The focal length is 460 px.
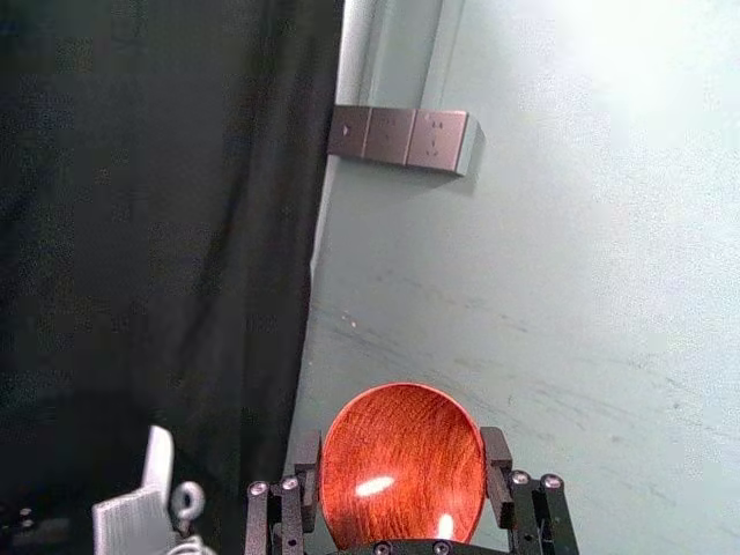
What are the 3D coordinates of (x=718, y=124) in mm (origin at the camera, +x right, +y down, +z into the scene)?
(395, -175, 511)

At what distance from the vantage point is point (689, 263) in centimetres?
53.4

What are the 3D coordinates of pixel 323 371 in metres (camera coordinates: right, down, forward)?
(-0.090, 0.182, 0.892)

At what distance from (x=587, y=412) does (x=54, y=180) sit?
0.795m

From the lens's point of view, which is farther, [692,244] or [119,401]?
[119,401]

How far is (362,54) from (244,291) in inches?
18.76

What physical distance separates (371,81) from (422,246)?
1.020ft

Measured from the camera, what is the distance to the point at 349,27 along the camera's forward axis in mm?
790

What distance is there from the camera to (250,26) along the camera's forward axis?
0.714 meters

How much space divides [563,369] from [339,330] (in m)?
0.405

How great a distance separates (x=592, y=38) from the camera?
1.915ft

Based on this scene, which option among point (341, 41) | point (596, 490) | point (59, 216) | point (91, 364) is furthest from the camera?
point (341, 41)

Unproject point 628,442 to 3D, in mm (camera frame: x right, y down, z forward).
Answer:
(332, 210, 578)

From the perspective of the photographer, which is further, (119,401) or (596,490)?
(119,401)

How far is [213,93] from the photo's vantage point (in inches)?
28.26

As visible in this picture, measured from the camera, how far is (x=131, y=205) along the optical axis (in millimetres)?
698

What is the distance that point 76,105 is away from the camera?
61.6cm

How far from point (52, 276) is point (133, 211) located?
148 millimetres

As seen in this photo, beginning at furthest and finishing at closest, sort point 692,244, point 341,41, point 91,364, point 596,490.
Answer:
point 341,41
point 91,364
point 596,490
point 692,244

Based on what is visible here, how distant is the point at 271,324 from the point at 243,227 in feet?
0.633

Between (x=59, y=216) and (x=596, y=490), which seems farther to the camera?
(x=59, y=216)

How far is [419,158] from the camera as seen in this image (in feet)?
2.329

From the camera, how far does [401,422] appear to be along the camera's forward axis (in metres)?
0.163
